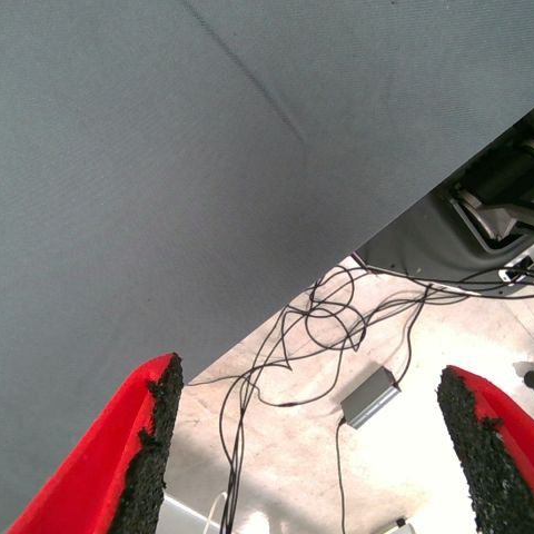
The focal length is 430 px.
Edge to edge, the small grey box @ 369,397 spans 0.10 meters.
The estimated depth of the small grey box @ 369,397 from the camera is 1.44 meters.
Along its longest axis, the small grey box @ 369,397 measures 0.23 meters.
